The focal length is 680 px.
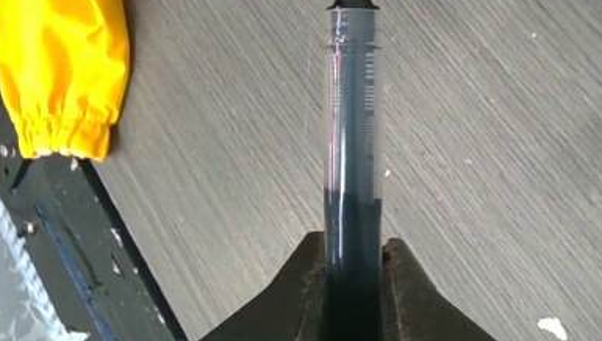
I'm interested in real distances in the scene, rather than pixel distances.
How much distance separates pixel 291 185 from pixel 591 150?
0.444ft

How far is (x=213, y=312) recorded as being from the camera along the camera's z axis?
13.96 inches

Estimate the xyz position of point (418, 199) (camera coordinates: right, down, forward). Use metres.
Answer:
(0.045, 0.011, 0.253)

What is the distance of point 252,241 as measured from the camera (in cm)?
32.4

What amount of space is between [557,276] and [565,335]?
0.021 meters

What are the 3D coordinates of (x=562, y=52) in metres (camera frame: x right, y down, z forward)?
(0.082, -0.037, 0.205)

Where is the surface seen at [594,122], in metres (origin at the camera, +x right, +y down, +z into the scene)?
(0.091, -0.015, 0.201)

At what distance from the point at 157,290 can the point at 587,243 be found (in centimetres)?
25.7

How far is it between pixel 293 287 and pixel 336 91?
0.033 metres

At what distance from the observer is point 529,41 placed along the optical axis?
212 millimetres

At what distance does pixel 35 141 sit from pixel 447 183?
26.8 cm

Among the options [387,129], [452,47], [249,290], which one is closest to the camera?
[452,47]

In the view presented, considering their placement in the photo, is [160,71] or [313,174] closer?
[313,174]

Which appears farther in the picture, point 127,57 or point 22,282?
point 22,282

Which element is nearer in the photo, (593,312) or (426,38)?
(593,312)

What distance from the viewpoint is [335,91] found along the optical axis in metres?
0.107

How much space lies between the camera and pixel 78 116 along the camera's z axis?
1.247ft

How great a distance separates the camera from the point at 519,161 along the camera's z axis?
221mm

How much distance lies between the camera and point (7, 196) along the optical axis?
493 mm

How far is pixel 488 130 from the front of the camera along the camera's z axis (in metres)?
0.228

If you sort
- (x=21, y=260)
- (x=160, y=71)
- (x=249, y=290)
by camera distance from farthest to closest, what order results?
(x=21, y=260), (x=160, y=71), (x=249, y=290)

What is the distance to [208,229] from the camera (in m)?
0.346

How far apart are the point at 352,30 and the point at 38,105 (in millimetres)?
327
